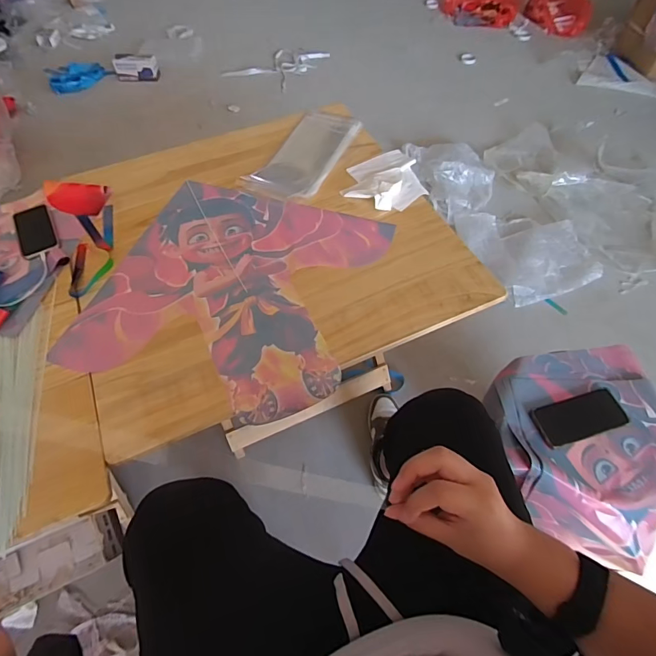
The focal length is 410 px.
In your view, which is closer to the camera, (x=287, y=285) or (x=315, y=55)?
(x=287, y=285)

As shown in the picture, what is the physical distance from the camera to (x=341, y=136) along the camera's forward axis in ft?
3.44

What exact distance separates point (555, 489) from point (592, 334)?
97.7cm

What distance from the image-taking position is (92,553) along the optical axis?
0.68 m

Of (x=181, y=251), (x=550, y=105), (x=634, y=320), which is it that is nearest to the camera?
(x=181, y=251)

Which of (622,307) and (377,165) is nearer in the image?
(377,165)

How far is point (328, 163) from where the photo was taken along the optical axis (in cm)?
100.3

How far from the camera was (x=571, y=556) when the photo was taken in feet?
1.25

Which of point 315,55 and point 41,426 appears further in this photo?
point 315,55

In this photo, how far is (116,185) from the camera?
976mm

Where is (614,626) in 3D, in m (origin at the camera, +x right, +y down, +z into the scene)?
(0.254, 0.265, 0.366)

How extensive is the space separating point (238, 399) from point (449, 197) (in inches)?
48.70

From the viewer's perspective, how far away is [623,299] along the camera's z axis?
1397 mm

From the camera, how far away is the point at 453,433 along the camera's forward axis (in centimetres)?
69.0

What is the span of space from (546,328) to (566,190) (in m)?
0.61

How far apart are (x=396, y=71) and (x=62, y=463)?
2.46m

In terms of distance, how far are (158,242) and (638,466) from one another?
3.284 feet

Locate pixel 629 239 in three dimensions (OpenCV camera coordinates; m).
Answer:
(1.090, -0.321, 1.492)

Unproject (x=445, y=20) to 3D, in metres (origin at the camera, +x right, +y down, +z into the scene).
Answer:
(0.662, -1.735, 2.330)

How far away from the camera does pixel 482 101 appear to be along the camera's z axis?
6.638 feet

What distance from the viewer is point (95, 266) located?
851 mm

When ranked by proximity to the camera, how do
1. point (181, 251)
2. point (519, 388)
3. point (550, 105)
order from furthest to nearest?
point (550, 105) > point (181, 251) > point (519, 388)

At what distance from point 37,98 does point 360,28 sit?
1.77 meters
